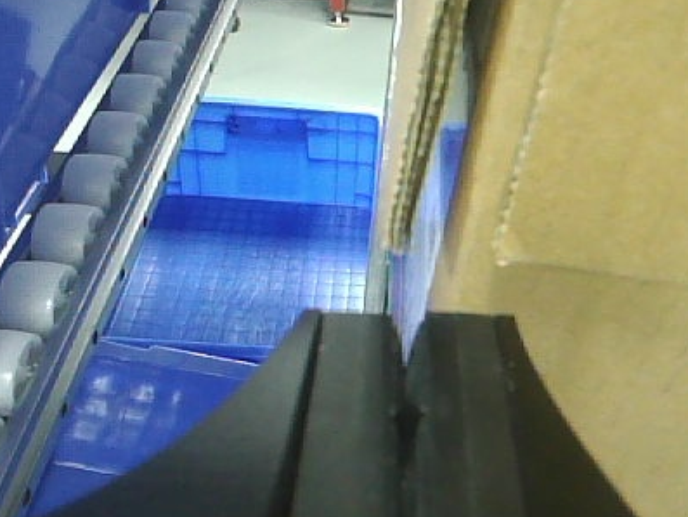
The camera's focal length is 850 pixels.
Input: Which object has the greater depth, pixel <349, 365> or pixel <548, 510>?
Output: Pixel <349, 365>.
Input: Compute the depth of pixel <26, 134> in camera coordinates.
Output: Roughly 340 mm from the viewpoint.
Input: Range to pixel <643, 415>?
Output: Pixel <643, 415> sits about 181 mm away.
Input: Does pixel <636, 23> appear deeper in the image than pixel <541, 221>? Yes or no?
Output: No
Input: Depth of pixel <659, 143> from the viewer?
Output: Approximately 135 mm.
Input: What's the length of the vector from pixel <659, 143> to pixel <26, 134>?
Output: Just about 271 mm.
